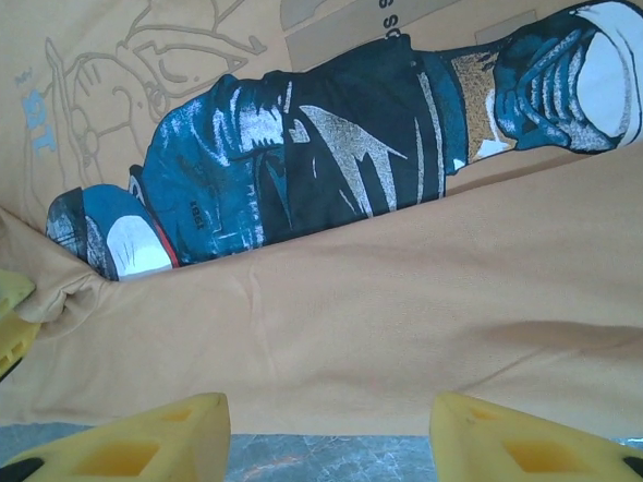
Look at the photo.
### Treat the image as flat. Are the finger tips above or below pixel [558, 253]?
below

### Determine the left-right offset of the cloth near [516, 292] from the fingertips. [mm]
73 mm to the right

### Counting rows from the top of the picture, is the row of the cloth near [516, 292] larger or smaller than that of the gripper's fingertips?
smaller

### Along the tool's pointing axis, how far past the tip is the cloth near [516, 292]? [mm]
73 mm

